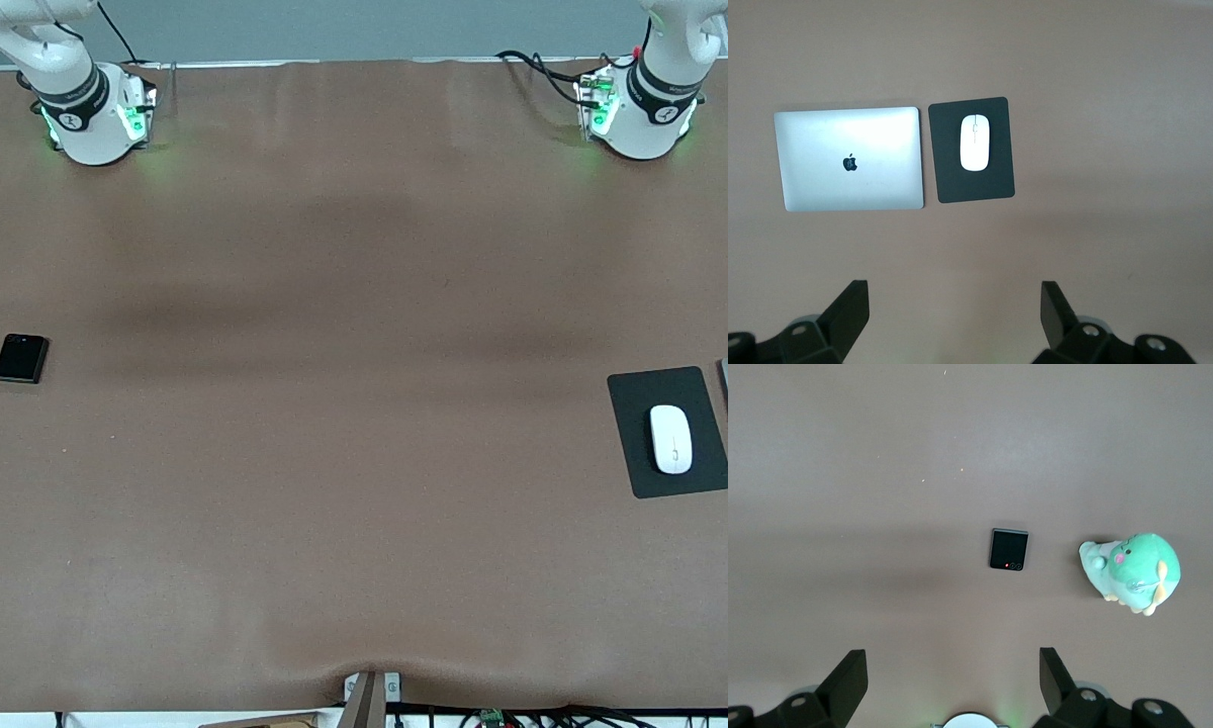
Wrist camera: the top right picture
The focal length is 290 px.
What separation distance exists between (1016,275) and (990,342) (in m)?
0.174

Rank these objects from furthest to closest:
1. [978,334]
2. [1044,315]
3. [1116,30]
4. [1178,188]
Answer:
[978,334] > [1178,188] > [1116,30] > [1044,315]

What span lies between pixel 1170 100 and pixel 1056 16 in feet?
0.947

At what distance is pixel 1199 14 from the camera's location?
57.2 cm

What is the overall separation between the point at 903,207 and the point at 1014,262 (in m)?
0.267

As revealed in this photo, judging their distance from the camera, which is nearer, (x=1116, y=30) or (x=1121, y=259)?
(x=1116, y=30)

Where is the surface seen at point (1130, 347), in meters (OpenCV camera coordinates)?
(0.056, 0.057, 0.103)

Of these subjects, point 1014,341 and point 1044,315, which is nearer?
point 1044,315

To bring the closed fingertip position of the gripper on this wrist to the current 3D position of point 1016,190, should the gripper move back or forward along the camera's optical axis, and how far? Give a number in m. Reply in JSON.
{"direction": "forward", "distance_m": 0.461}

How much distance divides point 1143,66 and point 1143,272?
43.7cm

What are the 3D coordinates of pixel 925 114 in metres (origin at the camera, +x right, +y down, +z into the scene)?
(-0.098, -0.146, 0.605)

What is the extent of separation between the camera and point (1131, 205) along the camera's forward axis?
0.625 metres

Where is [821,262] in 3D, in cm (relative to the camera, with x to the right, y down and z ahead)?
(-33.9, 17.2, 65.4)

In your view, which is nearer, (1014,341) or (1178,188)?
(1178,188)

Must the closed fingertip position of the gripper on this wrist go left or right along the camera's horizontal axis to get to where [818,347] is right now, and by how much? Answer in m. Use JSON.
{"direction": "left", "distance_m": 0.038}

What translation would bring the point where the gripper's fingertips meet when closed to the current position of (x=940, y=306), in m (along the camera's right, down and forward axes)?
(-0.063, 0.214, 0.501)

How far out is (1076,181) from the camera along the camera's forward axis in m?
0.620

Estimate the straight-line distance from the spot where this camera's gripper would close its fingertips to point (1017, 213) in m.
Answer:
0.479

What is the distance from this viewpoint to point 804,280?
0.661 m

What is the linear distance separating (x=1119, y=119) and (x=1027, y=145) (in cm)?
19.6

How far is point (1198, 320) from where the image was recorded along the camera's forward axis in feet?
2.163

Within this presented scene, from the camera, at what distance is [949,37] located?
58.3cm

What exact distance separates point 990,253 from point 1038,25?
47.9 centimetres

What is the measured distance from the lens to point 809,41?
588 millimetres

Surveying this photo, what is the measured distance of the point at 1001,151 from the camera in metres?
0.613

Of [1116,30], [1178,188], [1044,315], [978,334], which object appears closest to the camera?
[1044,315]

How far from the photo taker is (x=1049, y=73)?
1.937 feet
